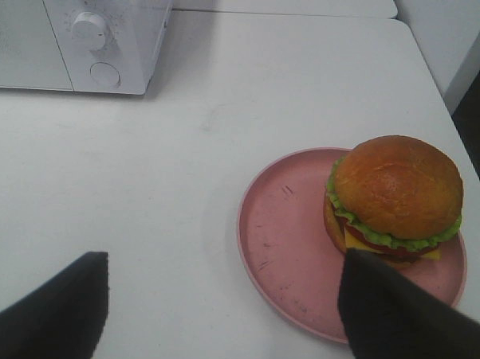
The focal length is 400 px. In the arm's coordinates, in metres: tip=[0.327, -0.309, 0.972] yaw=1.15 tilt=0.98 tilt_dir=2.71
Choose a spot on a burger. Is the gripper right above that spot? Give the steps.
Burger: at (396, 195)
Spot straight below the gripper: below the picture
Error right in the picture ~ 0.141 m
Error up in the picture ~ 0.123 m
Picture right, in the arm's axes = (cos(yaw), sin(yaw)) = (cos(1.15), sin(1.15)) = (0.408, 0.913)
Picture up, in the arm's axes = (-sin(yaw), cos(yaw)) = (-0.913, 0.408)
Move = error right * picture right + error up * picture up = 0.141 * (0.408, 0.913) + 0.123 * (-0.913, 0.408) = (-0.055, 0.179) m
Goal = tip + move = (0.327, -0.309) + (-0.055, 0.179) = (0.272, -0.130) m
Distance to move = sqrt((-0.055)**2 + 0.179**2) = 0.187 m
Lined up (within 0.02 m)? 0.187 >= 0.02, so no
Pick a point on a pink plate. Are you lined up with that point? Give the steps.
Pink plate: at (281, 231)
Spot straight below the gripper: below the picture
Error right in the picture ~ 0.066 m
Error up in the picture ~ 0.140 m
Picture right, in the arm's axes = (cos(yaw), sin(yaw)) = (cos(1.15), sin(1.15)) = (0.408, 0.913)
Picture up, in the arm's axes = (-sin(yaw), cos(yaw)) = (-0.913, 0.408)
Move = error right * picture right + error up * picture up = 0.066 * (0.408, 0.913) + 0.140 * (-0.913, 0.408) = (-0.101, 0.117) m
Goal = tip + move = (0.327, -0.309) + (-0.101, 0.117) = (0.226, -0.192) m
Distance to move = sqrt((-0.101)**2 + 0.117**2) = 0.155 m
Lined up (within 0.02 m)? 0.155 >= 0.02, so no
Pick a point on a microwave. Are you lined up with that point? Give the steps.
Microwave: at (66, 40)
Spot straight below the gripper: below the picture
Error right in the picture ~ -0.172 m
Error up in the picture ~ 0.352 m
Picture right, in the arm's axes = (cos(yaw), sin(yaw)) = (cos(1.15), sin(1.15)) = (0.408, 0.913)
Picture up, in the arm's axes = (-sin(yaw), cos(yaw)) = (-0.913, 0.408)
Move = error right * picture right + error up * picture up = -0.172 * (0.408, 0.913) + 0.352 * (-0.913, 0.408) = (-0.392, -0.013) m
Goal = tip + move = (0.327, -0.309) + (-0.392, -0.013) = (-0.065, -0.322) m
Distance to move = sqrt((-0.392)**2 + (-0.013)**2) = 0.392 m
Lined up (within 0.02 m)? 0.392 >= 0.02, so no
